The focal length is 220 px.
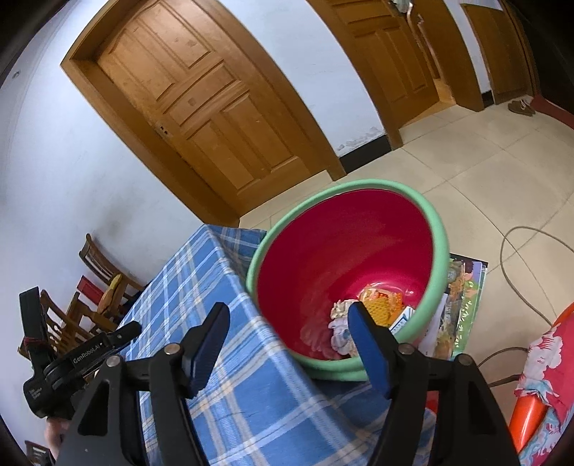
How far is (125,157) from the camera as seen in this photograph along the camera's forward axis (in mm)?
1042

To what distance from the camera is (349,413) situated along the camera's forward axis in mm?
153

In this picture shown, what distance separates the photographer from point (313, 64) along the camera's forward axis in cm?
82.9

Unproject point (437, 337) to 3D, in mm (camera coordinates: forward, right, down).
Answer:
(311, 273, 162)

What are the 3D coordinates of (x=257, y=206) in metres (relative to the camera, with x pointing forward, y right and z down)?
(1.671, -0.233, -0.332)

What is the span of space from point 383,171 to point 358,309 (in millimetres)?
1228

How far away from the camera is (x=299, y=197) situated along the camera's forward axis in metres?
1.43

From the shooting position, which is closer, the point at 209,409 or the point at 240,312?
the point at 209,409

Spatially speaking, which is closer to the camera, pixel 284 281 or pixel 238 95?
pixel 284 281

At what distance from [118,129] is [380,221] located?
148.7 cm

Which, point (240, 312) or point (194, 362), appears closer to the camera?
point (194, 362)

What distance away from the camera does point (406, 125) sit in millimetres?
1292

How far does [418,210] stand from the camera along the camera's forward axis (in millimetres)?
203

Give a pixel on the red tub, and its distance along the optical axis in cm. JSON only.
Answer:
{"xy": [436, 229], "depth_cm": 16.7}

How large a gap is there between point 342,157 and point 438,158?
0.57 meters

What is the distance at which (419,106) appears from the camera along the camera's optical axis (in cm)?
122.6

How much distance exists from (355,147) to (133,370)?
1.38 metres

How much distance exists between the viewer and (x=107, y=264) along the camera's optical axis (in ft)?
4.69
